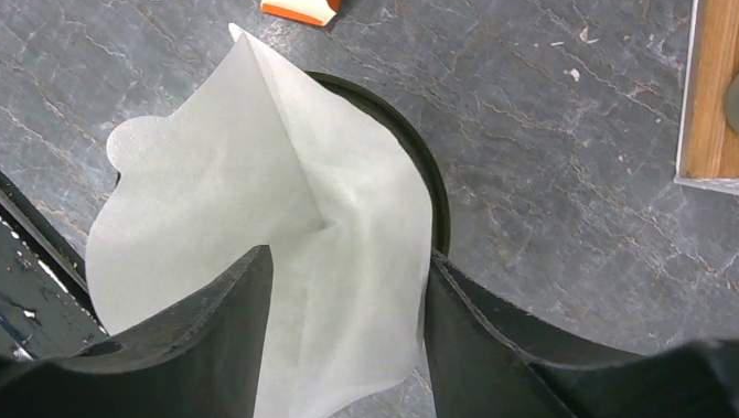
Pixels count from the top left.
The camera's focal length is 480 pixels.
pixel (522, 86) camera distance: 31.5 centimetres
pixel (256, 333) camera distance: 12.7 centimetres
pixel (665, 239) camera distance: 33.4 centimetres
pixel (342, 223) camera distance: 14.1 centimetres
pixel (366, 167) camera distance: 13.3 centimetres
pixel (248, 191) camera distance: 13.7 centimetres
